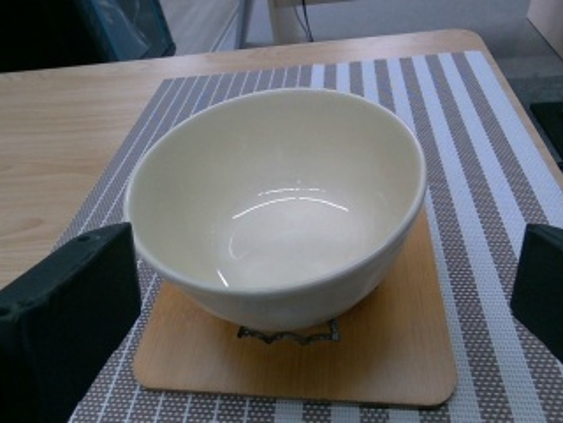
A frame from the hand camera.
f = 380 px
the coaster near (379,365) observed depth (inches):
6.2
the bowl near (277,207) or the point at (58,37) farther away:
point at (58,37)
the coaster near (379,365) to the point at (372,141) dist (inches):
4.0
